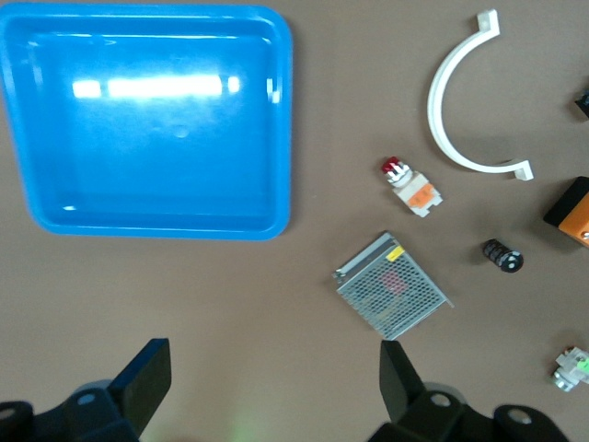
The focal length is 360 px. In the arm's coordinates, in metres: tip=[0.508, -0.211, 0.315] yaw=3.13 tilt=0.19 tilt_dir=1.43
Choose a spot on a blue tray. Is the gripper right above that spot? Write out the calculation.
Blue tray: at (150, 110)
Where the gripper would land: (295, 205)
Error right in the picture ≈ -0.176 m
Error up in the picture ≈ 0.122 m
Picture right, in the arm's axes = (cos(yaw), sin(yaw)) = (cos(3.13), sin(3.13)) = (-1.000, 0.012)
Picture up, in the arm's axes = (-sin(yaw), cos(yaw)) = (-0.012, -1.000)
Move = error right · picture right + error up · picture up = -0.176 · (-1.000, 0.012) + 0.122 · (-0.012, -1.000) = (0.175, -0.124) m
New position = tip + move = (0.508, -0.211) + (0.175, -0.124) = (0.683, -0.335) m
Distance to move = √(0.175² + (-0.124)²) = 0.214 m
Lined up (within 0.02 m)? 0.214 ≥ 0.02, so no
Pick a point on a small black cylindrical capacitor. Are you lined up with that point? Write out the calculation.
Small black cylindrical capacitor: at (506, 258)
Where the gripper would land: (295, 205)
Error right in the picture ≈ 0.260 m
Error up in the picture ≈ -0.058 m
Picture right, in the arm's axes = (cos(yaw), sin(yaw)) = (cos(3.13), sin(3.13)) = (-1.000, 0.012)
Picture up, in the arm's axes = (-sin(yaw), cos(yaw)) = (-0.012, -1.000)
Move = error right · picture right + error up · picture up = 0.260 · (-1.000, 0.012) + (-0.058) · (-0.012, -1.000) = (-0.259, 0.061) m
New position = tip + move = (0.508, -0.211) + (-0.259, 0.061) = (0.249, -0.150) m
Distance to move = √((-0.259)² + 0.061²) = 0.266 m
Lined up (within 0.02 m)? 0.266 ≥ 0.02, so no
